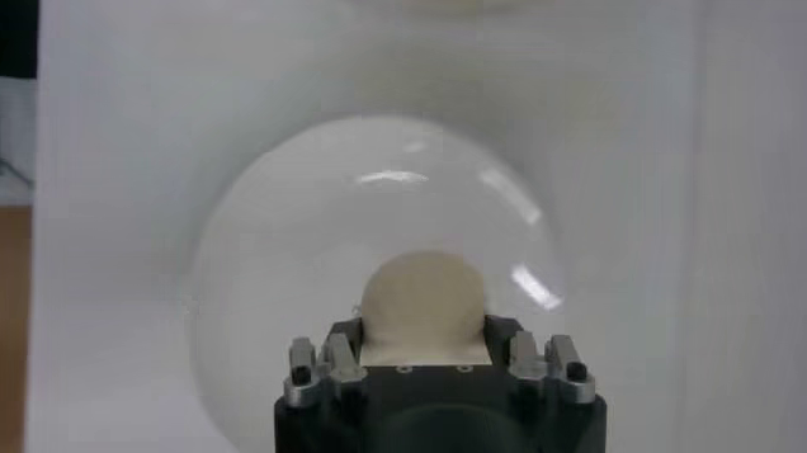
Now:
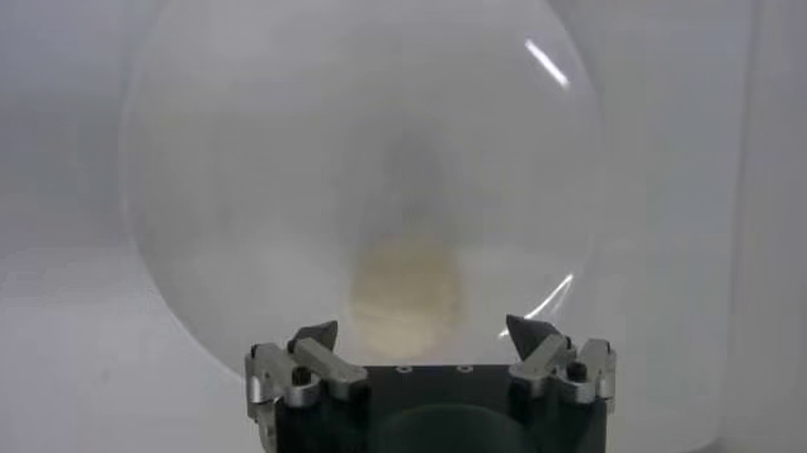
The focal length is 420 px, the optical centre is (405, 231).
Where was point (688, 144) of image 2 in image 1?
[638, 280]
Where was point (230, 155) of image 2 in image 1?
[265, 291]
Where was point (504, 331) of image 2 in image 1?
hidden
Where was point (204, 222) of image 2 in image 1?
[241, 343]
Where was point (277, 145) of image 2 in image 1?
[302, 283]
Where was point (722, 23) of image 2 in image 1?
[666, 185]
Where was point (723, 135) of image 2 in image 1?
[669, 273]
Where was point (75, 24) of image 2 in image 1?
[161, 191]
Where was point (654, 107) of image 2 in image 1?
[609, 251]
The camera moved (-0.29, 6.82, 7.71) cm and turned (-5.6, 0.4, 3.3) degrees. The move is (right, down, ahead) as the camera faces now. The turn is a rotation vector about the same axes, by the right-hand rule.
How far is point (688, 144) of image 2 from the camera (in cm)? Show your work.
Match in image 1: (638, 280)
Lens distortion: small
Without the rotation = (638, 280) rotated by (5.6, -0.4, -3.3) degrees = (634, 225)
Parallax in y = 225 − 144 = 81 px
Pixels from centre = 225 − 231 = -6 px
Depth = (focal length × move down − pixels from centre × move ahead) / parallax = (420 × 6.82 − (-6) × 7.71) / 81 = (2864.4 − (-46.26)) / 81 = 2910.66 / 81 = 35.9 cm
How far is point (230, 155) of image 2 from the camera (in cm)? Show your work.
Match in image 1: (265, 291)
Lens distortion: small
Without the rotation = (265, 291) rotated by (5.6, -0.4, -3.3) degrees = (266, 258)
Parallax in y = 258 − 155 = 103 px
Pixels from centre = 258 − 231 = 27 px
Depth = (focal length × move down − pixels from centre × move ahead) / parallax = (420 × 6.82 − 27 × 7.71) / 103 = (2864.4 − 208.17) / 103 = 2656.23 / 103 = 25.8 cm
